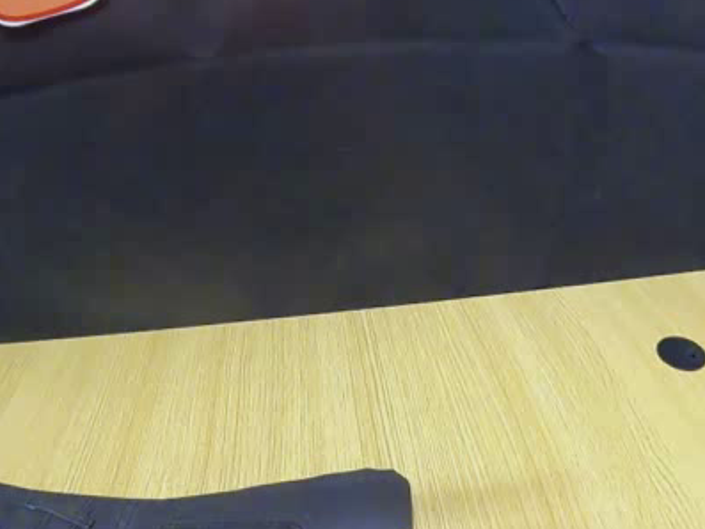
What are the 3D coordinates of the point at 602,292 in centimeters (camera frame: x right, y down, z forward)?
(28.9, 2.9, 60.9)

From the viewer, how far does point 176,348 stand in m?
0.592

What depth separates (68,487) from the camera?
0.409 m

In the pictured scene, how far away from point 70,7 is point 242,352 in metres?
0.424

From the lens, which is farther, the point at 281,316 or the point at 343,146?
the point at 281,316

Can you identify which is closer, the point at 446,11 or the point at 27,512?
the point at 27,512

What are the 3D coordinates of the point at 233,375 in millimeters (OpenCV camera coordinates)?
(-116, 124, 543)

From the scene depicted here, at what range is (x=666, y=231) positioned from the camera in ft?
1.870

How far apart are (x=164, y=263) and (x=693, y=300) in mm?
605

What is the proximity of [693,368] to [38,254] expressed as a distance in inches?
28.15

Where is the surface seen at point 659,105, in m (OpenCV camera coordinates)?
(0.307, -0.177, 0.480)

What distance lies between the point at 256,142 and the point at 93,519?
0.390 metres

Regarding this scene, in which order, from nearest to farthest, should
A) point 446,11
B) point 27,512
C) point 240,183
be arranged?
point 27,512 < point 446,11 < point 240,183

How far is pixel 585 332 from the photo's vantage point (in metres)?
0.552

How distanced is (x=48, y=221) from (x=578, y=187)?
555 millimetres

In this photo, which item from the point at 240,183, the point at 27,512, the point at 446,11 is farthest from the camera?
the point at 240,183

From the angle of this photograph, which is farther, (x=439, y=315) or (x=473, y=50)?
(x=439, y=315)

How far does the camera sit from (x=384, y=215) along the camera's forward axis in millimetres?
558

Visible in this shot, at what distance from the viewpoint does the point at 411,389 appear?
502 millimetres

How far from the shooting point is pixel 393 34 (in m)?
0.448

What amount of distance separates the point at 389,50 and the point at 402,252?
23.2cm

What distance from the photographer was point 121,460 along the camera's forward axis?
439mm

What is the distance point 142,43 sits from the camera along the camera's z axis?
44.3cm
